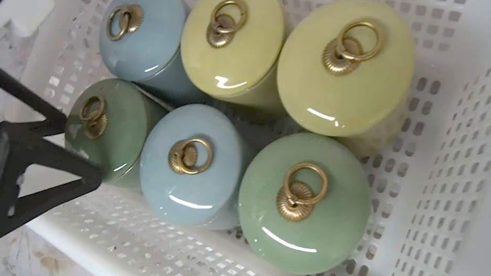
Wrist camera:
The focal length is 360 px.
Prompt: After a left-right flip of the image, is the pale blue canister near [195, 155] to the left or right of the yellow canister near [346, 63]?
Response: Right.

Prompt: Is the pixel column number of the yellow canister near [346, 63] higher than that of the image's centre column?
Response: Yes.

